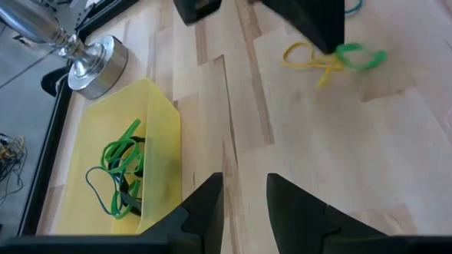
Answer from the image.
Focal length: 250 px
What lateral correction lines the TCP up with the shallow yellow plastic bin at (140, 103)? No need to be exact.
12 cm to the left
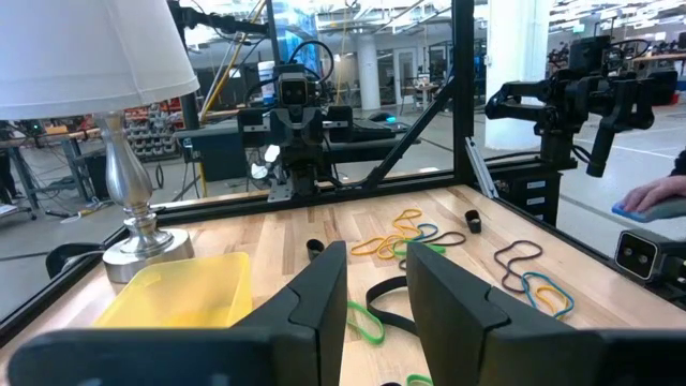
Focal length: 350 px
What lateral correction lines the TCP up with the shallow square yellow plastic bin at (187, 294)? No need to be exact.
18 cm to the left
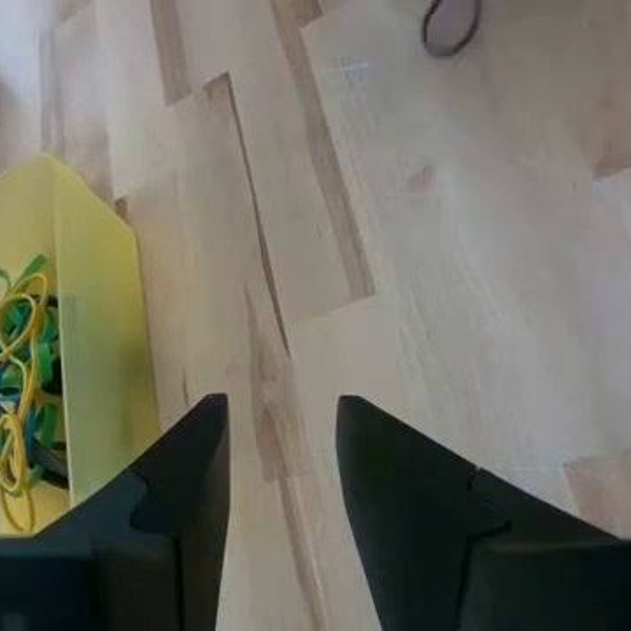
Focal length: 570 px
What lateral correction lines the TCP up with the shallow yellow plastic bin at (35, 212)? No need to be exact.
12 cm to the left
